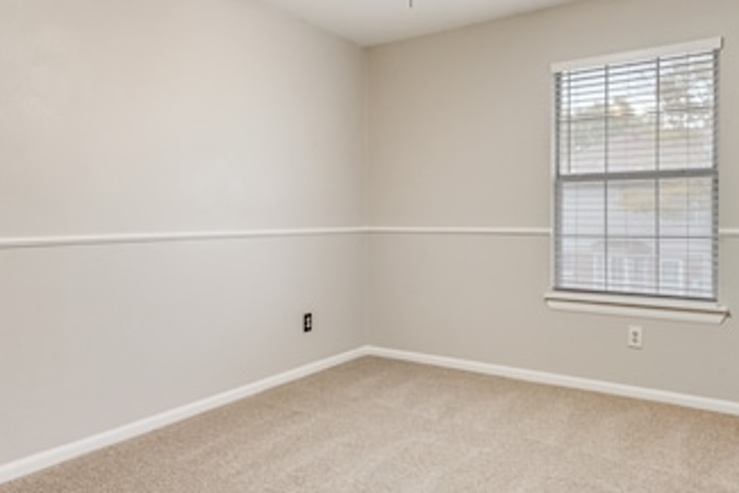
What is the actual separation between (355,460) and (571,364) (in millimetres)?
1684

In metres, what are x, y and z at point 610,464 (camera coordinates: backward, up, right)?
(-2.57, -0.90, 0.99)

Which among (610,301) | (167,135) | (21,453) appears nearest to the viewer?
(21,453)

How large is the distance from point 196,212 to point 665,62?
2.71 m

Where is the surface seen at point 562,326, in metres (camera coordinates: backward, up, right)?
(-3.67, -0.47, 1.16)

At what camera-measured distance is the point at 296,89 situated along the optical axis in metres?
3.78

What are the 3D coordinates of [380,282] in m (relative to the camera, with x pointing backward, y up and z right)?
(-4.41, -0.26, 0.07)

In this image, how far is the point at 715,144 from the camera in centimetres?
321

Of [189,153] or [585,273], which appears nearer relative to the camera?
[189,153]

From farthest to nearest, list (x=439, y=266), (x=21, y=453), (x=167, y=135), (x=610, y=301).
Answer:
(x=439, y=266) → (x=610, y=301) → (x=167, y=135) → (x=21, y=453)

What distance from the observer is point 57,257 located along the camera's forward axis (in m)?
2.46

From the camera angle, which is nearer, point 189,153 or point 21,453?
point 21,453

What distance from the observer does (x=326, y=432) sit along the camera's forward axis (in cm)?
288

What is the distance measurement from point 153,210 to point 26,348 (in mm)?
862

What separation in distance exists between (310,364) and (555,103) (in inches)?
89.8

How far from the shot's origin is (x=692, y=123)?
3.27m

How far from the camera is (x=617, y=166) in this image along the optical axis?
3489mm

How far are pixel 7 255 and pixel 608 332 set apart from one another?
3.12 m

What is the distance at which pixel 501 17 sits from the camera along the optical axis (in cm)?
376

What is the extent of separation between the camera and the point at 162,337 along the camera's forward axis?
2.92 metres

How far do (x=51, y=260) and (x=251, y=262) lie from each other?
1222mm

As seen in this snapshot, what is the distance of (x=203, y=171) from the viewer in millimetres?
3136
